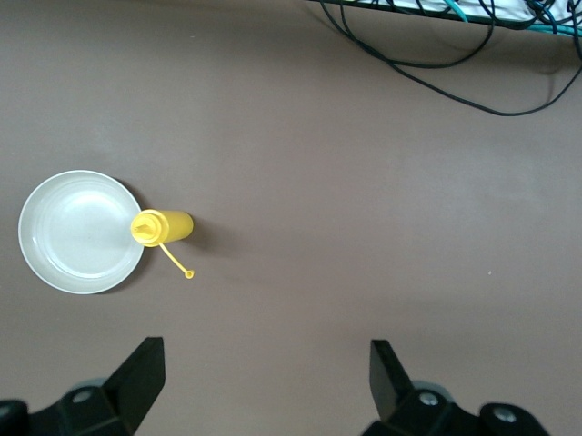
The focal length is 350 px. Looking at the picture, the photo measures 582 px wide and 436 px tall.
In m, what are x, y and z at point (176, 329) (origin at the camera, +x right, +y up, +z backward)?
(-0.196, -0.185, -0.590)

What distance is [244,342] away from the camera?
59.4 centimetres

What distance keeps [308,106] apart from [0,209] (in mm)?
536

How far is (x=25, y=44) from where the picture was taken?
56.7 centimetres

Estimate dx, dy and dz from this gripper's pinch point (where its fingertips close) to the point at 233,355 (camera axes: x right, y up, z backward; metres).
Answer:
(-0.091, -0.171, -0.431)

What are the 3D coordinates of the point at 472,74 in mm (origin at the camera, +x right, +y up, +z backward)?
(305, 246, -593)

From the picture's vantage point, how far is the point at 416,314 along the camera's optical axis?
23.76 inches

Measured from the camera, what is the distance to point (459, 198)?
0.600 metres

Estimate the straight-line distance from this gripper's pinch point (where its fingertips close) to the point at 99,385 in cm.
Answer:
7.3

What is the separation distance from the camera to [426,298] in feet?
1.980

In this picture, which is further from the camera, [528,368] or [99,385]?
[528,368]

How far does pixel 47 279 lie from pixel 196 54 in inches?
17.16

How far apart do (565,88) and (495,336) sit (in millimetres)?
446

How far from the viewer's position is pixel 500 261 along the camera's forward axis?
0.606 metres

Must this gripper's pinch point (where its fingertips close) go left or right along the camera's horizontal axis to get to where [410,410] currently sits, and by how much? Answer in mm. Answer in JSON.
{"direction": "right", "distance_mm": 44}

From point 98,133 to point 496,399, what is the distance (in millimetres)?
819

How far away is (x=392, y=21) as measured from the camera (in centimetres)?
58.4

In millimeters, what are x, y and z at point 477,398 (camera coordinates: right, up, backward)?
(324, -315, -612)

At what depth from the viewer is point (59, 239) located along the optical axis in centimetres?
57.0

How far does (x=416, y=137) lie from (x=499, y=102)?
6.23 inches

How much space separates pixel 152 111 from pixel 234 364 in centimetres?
44.6

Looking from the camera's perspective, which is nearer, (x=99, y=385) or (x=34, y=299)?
(x=99, y=385)

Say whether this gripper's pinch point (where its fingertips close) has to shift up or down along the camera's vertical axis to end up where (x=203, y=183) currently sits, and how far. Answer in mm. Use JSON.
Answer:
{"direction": "up", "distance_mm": 119}

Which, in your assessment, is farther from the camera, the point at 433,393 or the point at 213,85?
the point at 213,85

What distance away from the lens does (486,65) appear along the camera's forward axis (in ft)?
1.948
